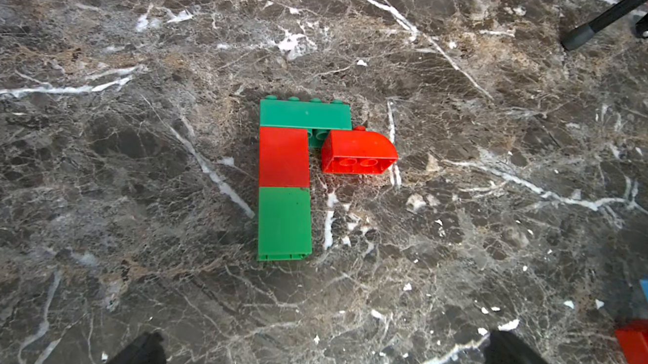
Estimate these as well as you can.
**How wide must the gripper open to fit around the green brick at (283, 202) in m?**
0.032

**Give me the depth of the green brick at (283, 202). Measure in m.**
0.202

